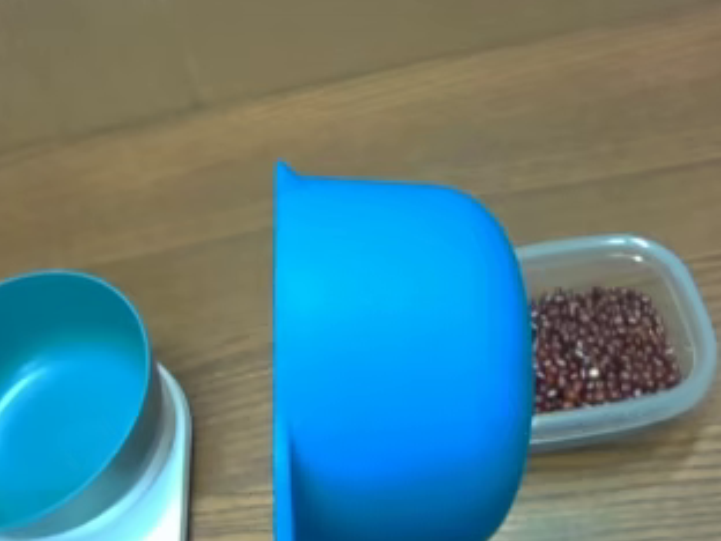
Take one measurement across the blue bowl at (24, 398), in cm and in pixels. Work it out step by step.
Real size: about 15.7 cm
Edge pixels: (12, 532), (25, 275)
Size in pixels = sqrt((25 - 12)^2 + (532 - 275)^2) = 257 px
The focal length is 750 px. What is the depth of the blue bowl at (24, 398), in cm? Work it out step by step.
Depth = focal length * real size / size in pixels = 750 * 15.7 / 257 = 45.8 cm
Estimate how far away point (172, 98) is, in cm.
66.6
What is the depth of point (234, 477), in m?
0.484
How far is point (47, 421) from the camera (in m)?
0.488
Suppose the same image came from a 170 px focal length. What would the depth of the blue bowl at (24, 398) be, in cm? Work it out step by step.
Depth = focal length * real size / size in pixels = 170 * 15.7 / 257 = 10.4 cm
